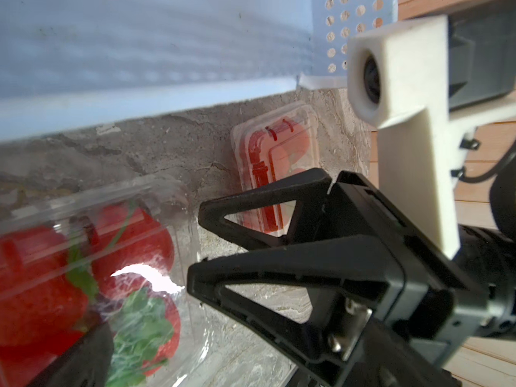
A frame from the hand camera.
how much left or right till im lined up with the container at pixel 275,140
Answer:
right by 2.7 cm
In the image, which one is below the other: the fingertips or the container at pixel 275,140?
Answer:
the fingertips
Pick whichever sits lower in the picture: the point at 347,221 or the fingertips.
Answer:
the fingertips
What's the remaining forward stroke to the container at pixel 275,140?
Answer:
11.5 cm
